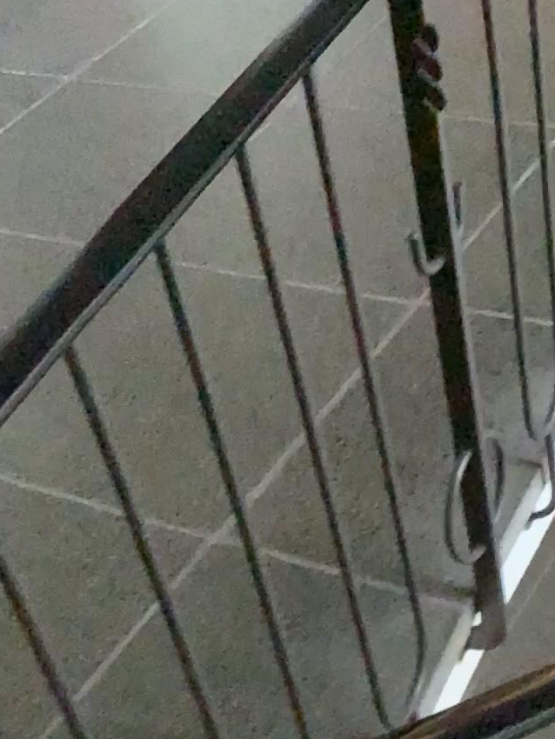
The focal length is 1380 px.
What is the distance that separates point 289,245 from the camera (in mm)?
2434

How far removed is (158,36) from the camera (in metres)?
3.85

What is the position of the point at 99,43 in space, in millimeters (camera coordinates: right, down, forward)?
(-481, -878, 3895)

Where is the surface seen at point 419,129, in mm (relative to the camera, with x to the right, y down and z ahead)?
(160, -268, 1588)

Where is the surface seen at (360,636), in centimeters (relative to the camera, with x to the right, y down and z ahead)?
(11, 36, 185)

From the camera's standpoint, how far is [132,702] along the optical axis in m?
1.88

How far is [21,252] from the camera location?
305 centimetres

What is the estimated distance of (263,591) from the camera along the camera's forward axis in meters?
1.95

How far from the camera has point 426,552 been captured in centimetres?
203

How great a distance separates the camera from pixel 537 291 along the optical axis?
251 cm

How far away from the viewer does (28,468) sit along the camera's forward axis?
7.13ft

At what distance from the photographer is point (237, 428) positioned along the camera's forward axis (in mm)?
2247
